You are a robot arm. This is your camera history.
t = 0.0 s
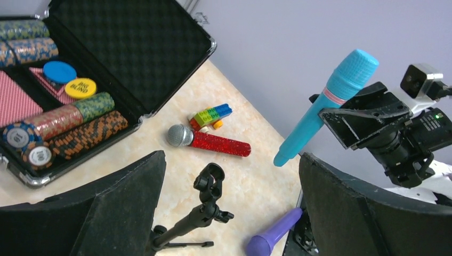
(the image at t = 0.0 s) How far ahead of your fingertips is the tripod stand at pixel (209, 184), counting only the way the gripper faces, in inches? about 1.8 inches
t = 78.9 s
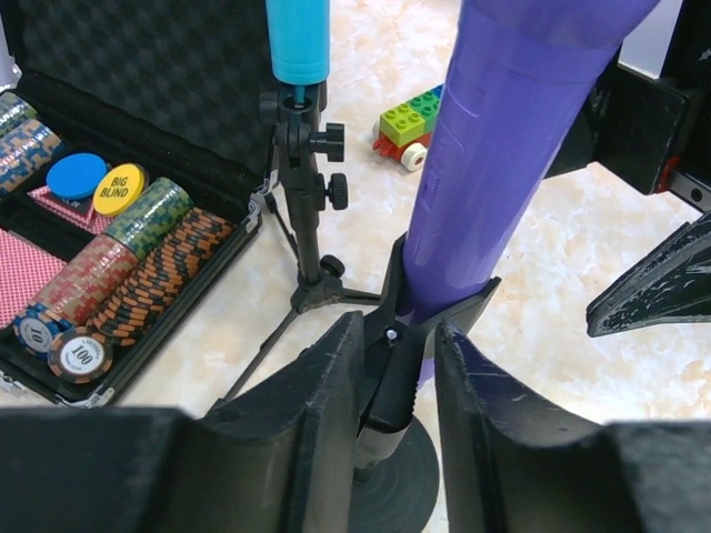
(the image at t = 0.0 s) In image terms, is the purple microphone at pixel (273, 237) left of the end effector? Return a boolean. false
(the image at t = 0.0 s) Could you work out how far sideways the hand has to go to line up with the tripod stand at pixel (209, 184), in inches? 0.9 inches to the left
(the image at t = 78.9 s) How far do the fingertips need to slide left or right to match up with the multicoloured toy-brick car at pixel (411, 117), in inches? 0.6 inches to the right
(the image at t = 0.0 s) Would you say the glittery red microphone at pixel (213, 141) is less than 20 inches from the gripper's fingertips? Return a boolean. true
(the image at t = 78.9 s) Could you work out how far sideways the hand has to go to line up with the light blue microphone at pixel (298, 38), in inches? 2.0 inches to the left
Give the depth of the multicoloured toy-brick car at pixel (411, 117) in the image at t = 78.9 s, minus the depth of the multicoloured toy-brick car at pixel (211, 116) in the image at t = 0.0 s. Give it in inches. -5.0 inches
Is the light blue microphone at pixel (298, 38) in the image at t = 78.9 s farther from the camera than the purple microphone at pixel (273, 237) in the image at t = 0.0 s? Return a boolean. false
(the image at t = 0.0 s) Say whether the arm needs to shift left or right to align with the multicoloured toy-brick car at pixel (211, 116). left
